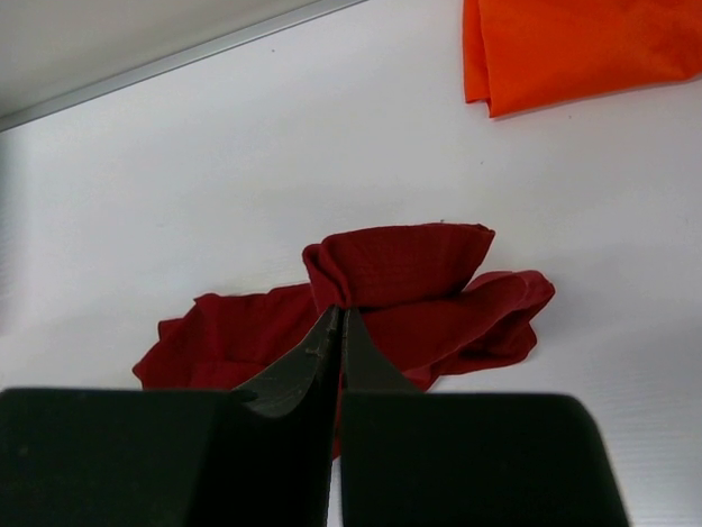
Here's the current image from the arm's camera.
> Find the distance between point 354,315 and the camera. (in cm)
It's 13.5 centimetres away.
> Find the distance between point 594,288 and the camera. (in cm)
It's 38.5 centimetres away.
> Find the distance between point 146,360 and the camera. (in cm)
It's 49.6 centimetres away.
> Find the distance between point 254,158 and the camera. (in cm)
It's 51.7 centimetres away.
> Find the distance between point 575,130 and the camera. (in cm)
It's 41.3 centimetres away.
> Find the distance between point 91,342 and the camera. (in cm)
It's 54.0 centimetres away.
